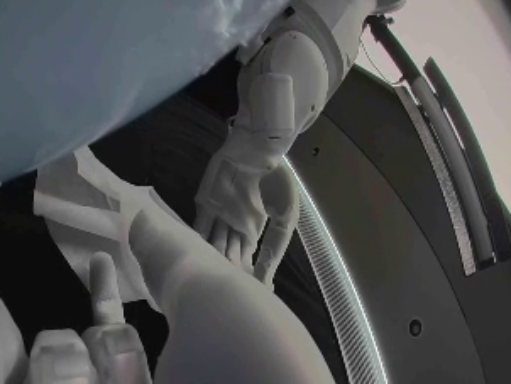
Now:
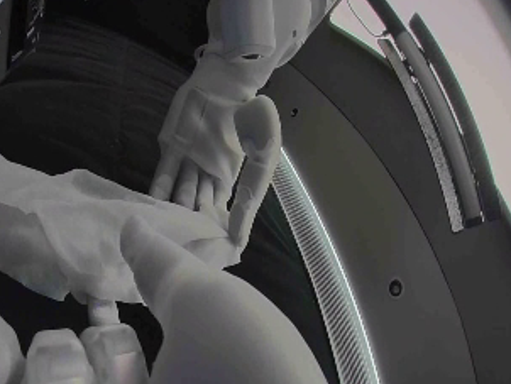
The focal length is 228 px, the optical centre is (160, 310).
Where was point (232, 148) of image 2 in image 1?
[257, 208]
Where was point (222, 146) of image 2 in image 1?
[249, 207]
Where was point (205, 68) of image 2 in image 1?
[235, 140]
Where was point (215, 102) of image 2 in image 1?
[244, 170]
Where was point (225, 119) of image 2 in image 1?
[252, 184]
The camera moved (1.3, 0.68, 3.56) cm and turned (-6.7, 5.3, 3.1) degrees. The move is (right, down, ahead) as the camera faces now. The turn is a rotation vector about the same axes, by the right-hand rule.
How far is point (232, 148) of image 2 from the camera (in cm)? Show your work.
In image 1: (257, 208)
Lens distortion: too large to triangulate
Depth ≈ 18.5 cm
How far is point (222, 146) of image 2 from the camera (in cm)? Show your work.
In image 1: (249, 207)
Lens distortion: too large to triangulate
Depth ≈ 18.3 cm
